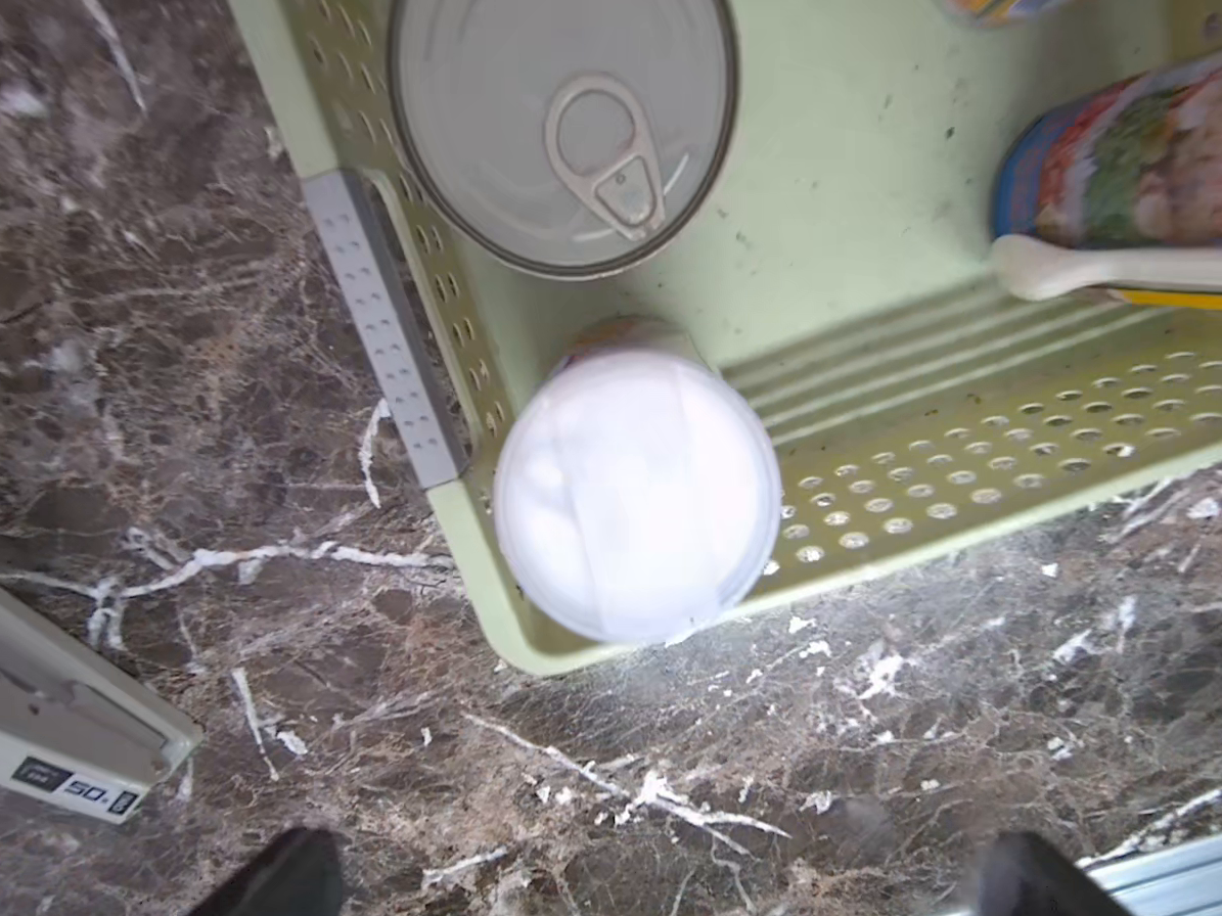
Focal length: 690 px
Prompt: Would you mind estimating how wide the white lid at (637, 493) is? No need to be exact.
Response: 64 mm

Prompt: Checking: how far is the white lid at (637, 493) from my camera right now? No need to be exact.
Response: 155 mm

